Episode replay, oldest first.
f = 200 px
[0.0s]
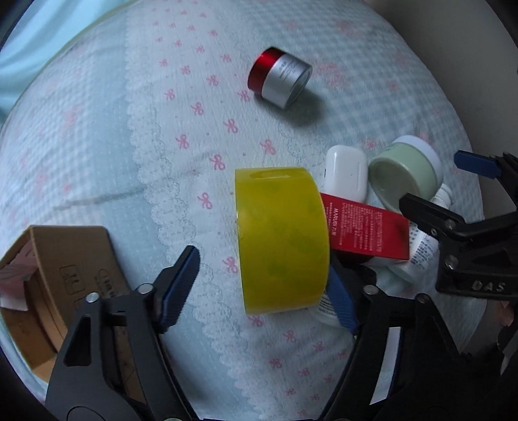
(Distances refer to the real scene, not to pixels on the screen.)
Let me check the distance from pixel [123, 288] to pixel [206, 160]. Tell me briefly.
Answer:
Straight-line distance, pixel [123, 288] to pixel [206, 160]: 15.1 centimeters.
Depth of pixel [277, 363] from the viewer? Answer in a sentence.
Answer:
The distance between the lens and pixel [277, 363] is 15.2 centimeters.
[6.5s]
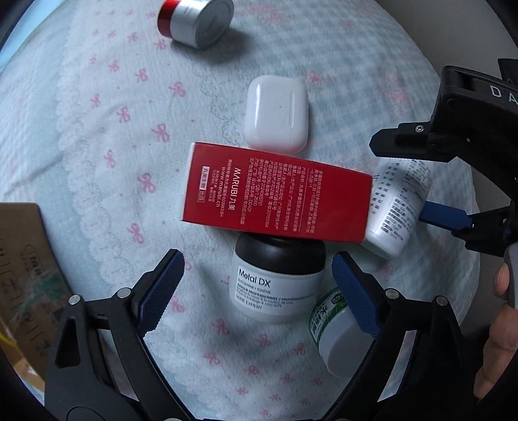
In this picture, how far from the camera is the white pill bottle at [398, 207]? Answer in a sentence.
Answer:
The white pill bottle at [398, 207] lies at roughly 9.9 centimeters from the camera.
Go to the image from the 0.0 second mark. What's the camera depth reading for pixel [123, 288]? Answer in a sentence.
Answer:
In camera coordinates, pixel [123, 288] has a depth of 14.6 centimeters.
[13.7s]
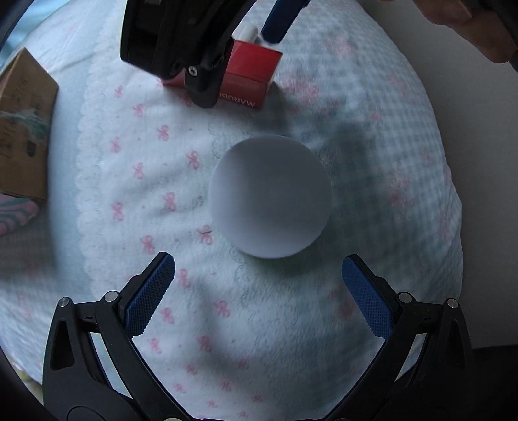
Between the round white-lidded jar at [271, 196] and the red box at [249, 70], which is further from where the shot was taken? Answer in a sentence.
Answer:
Measured from the camera, the farther of the red box at [249, 70] and the round white-lidded jar at [271, 196] is the red box.
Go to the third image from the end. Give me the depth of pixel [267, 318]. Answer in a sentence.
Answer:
The range from the camera to pixel [267, 318] is 16.0 centimeters.
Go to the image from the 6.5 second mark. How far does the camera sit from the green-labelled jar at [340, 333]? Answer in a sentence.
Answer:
The z-distance from the camera to the green-labelled jar at [340, 333] is 9.0 centimeters.
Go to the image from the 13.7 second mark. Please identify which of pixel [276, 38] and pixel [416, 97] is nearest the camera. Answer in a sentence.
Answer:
For pixel [276, 38] versus pixel [416, 97], closer to the camera is pixel [276, 38].
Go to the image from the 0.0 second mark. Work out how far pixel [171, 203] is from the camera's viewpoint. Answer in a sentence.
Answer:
Relative to the camera, pixel [171, 203] sits at a depth of 16.6 centimeters.
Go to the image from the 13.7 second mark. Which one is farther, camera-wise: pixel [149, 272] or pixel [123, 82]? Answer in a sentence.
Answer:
Between pixel [149, 272] and pixel [123, 82], the one lying at greater depth is pixel [123, 82].
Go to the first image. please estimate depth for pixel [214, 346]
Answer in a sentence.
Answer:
From where the picture was taken, pixel [214, 346] is about 15.4 centimeters away.
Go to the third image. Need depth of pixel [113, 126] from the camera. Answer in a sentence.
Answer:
Pixel [113, 126] lies at roughly 13.6 centimeters from the camera.
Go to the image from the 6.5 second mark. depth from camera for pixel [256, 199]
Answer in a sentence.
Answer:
The picture puts pixel [256, 199] at a depth of 9.1 centimeters.
